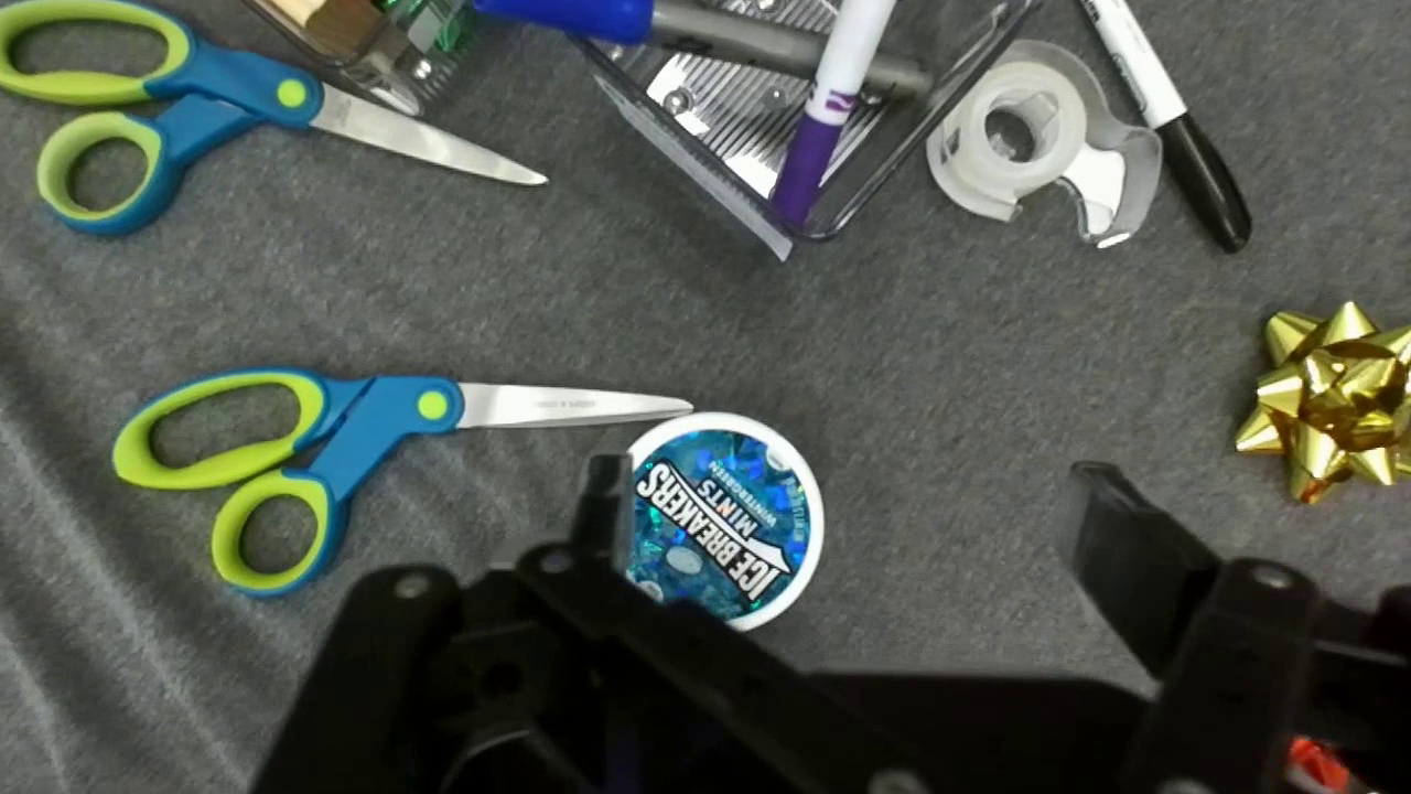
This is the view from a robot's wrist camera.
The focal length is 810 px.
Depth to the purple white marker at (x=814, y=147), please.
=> 262 millimetres.
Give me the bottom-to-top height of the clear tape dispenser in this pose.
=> 22 millimetres.
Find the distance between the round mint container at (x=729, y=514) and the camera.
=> 280 millimetres.
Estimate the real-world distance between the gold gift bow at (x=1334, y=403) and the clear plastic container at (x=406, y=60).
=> 349 millimetres.
